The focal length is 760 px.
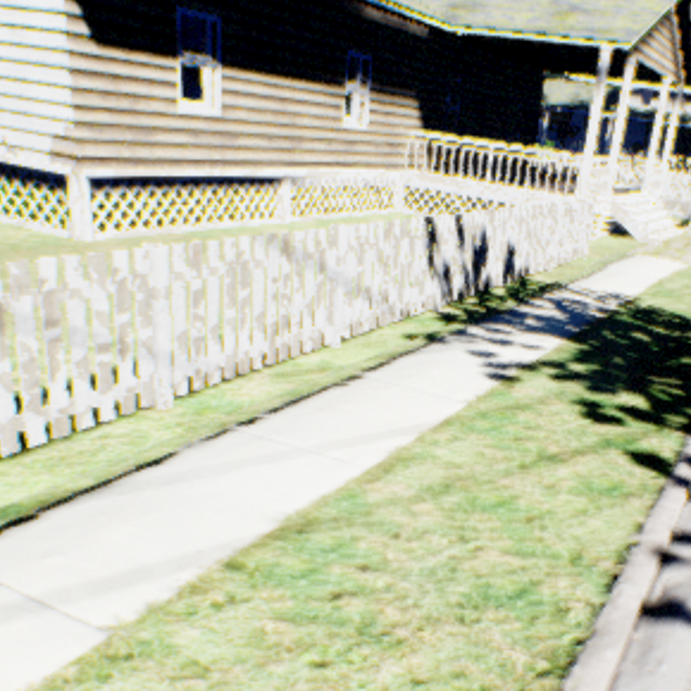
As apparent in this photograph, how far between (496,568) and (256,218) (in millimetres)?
13067

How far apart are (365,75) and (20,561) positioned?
16.5m

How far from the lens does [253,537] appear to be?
14.7 ft

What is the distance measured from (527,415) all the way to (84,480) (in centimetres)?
358

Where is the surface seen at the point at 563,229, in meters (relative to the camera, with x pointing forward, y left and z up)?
(14.84, -4.33, 2.24)

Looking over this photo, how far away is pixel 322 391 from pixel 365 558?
9.15ft

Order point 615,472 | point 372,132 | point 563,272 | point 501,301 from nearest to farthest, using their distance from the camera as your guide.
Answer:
point 615,472, point 501,301, point 563,272, point 372,132

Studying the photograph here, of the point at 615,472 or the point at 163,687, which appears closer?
the point at 163,687

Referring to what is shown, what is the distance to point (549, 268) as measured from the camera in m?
14.6

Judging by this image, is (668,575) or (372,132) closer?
(668,575)

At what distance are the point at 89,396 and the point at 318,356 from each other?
9.25 ft

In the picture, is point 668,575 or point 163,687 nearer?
point 163,687

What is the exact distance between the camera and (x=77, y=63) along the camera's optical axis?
40.9ft

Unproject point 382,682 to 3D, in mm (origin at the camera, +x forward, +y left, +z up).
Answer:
(3269, -166, -1506)

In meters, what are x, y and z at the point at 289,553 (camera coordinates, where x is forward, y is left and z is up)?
(4.30, 0.29, -1.18)

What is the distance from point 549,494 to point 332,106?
1413cm

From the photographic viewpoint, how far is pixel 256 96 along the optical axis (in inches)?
618

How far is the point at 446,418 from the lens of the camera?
6472 millimetres

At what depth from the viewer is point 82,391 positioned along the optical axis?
19.2 feet

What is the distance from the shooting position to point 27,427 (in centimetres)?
556

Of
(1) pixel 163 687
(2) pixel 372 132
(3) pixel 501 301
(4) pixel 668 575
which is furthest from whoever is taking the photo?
(2) pixel 372 132

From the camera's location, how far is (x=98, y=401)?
603 centimetres

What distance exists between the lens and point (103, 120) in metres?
13.0
